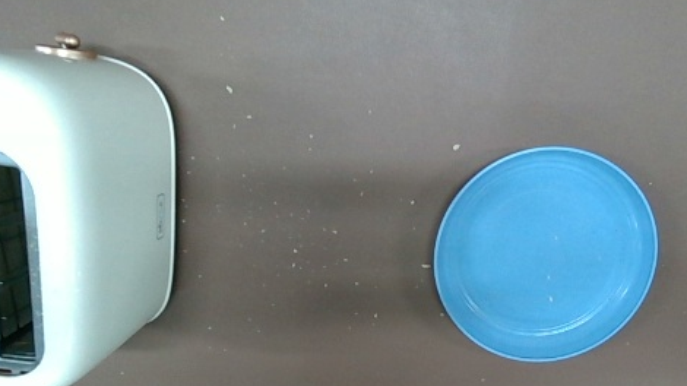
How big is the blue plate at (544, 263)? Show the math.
True size ≈ 19.8 cm
Edge pixels: (436, 253), (657, 253)
Size in the image = 657 - 436 = 221 px
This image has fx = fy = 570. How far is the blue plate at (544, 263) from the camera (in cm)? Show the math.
Depth = focal length · true size / size in the image = 570 · 19.8 / 221 = 51.1 cm
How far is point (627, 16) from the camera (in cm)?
46.4
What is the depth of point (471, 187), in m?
0.49
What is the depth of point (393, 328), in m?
0.55
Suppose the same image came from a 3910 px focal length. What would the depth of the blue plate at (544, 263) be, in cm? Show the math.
Depth = focal length · true size / size in the image = 3910 · 19.8 / 221 = 350.3 cm
